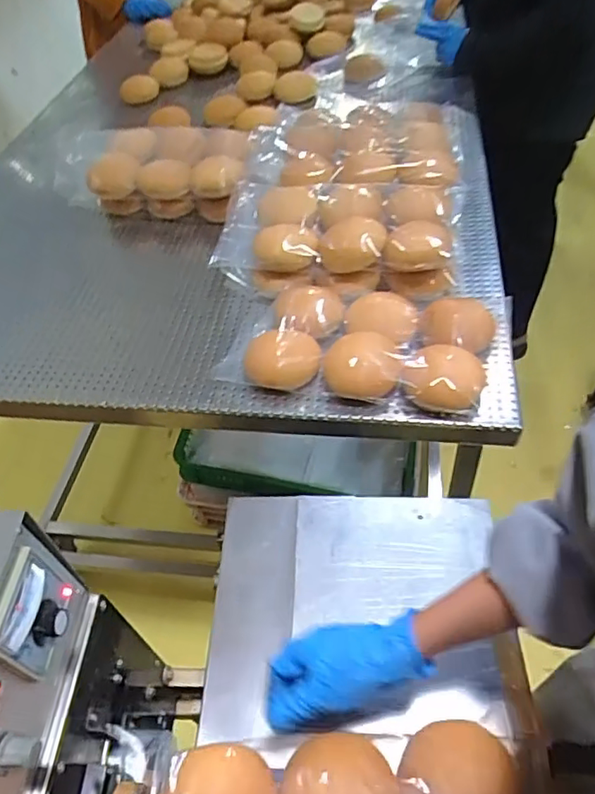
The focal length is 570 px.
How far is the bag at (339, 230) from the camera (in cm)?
88.7
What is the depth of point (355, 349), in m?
0.742
